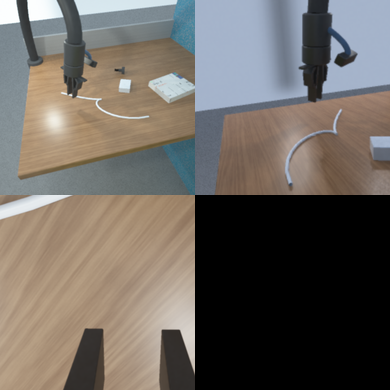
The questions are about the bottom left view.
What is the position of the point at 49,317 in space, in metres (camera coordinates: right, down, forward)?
(-0.028, 0.015, 0.208)

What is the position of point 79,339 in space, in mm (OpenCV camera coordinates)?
(-11, 28, 213)

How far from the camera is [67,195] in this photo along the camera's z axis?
0.159 metres

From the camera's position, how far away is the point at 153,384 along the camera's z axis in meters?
0.224

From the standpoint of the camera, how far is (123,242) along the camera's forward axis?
0.566ft

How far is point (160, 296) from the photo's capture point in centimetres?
18.6

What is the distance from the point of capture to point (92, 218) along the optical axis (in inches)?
6.63

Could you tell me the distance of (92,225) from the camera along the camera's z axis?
0.560 feet

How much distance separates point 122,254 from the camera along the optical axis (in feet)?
0.578

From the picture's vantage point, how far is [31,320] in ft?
0.693

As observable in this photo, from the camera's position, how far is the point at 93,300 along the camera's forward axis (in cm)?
19.5
